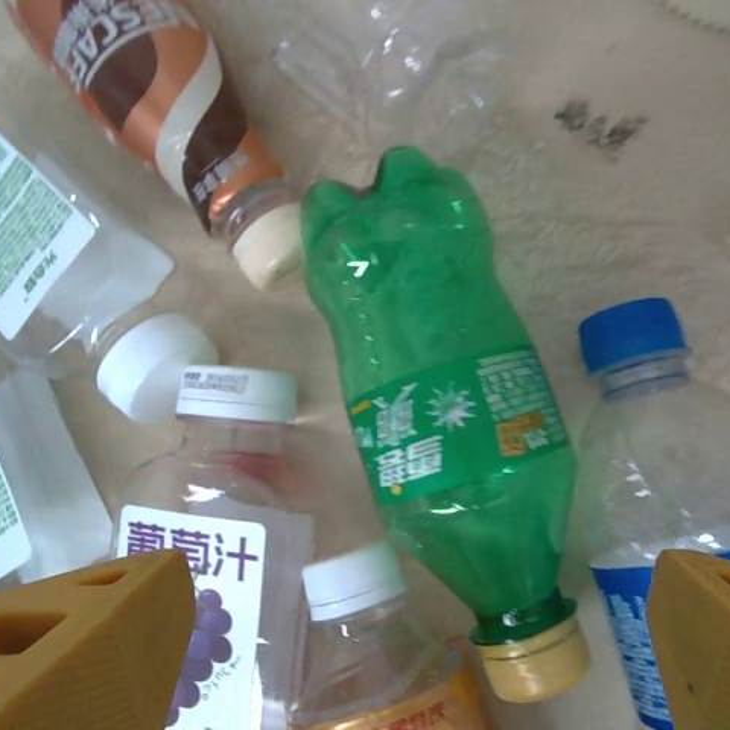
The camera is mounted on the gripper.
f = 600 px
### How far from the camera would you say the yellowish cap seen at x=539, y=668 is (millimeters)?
Estimated at 160 mm.

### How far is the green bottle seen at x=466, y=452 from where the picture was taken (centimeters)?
Close to 15.4 cm.

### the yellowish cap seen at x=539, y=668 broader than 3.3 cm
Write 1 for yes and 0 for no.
0

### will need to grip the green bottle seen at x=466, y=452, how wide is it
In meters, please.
Just about 0.056 m.

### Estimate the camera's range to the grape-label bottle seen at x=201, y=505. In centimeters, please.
That's 19.2 cm.

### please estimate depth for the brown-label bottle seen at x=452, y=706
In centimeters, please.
The camera is 16.2 cm from the brown-label bottle seen at x=452, y=706.

